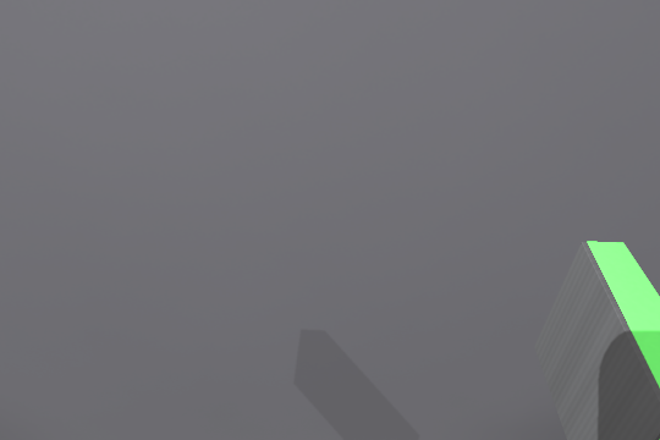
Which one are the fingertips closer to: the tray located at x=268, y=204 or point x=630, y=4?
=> The tray located at x=268, y=204.
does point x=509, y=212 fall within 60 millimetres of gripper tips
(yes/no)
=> No.
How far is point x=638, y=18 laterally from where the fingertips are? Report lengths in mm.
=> 71 millimetres right.
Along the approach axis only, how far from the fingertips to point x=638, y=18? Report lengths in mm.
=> 58 millimetres.
